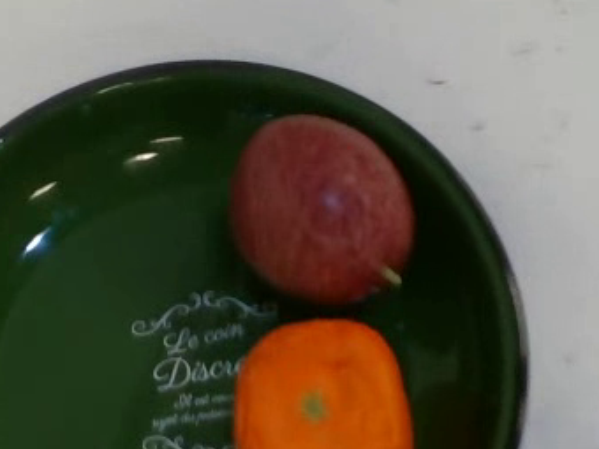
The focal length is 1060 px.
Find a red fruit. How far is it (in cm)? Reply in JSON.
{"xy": [323, 217], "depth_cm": 33.9}
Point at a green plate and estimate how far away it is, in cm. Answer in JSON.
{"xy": [69, 309], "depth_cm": 39.5}
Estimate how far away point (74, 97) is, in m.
0.393
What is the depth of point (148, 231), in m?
0.402
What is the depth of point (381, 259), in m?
0.346
